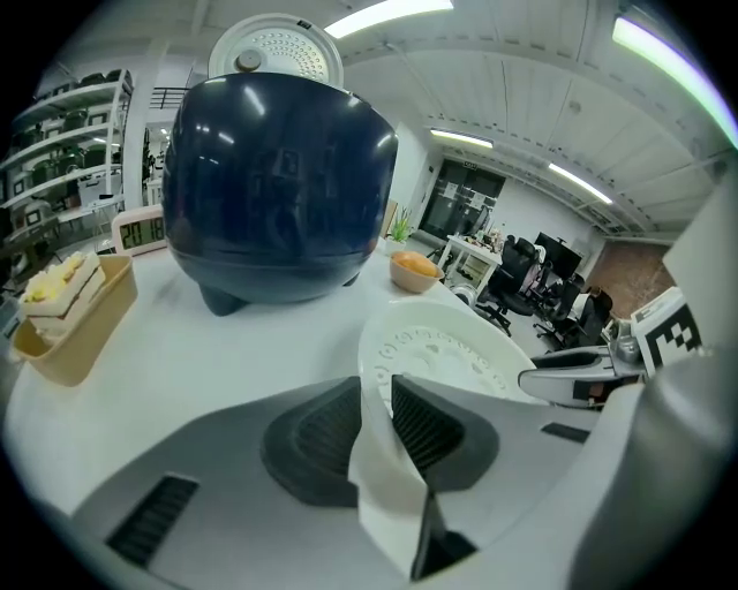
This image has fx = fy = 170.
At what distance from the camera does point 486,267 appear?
3004 millimetres.
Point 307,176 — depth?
119 millimetres.
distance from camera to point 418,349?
165 millimetres.
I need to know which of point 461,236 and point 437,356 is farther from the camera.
Point 461,236.
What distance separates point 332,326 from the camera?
204 millimetres.
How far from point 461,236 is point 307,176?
2178 millimetres.
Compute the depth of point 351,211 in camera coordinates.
164 millimetres.
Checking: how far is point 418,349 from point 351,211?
153 millimetres.
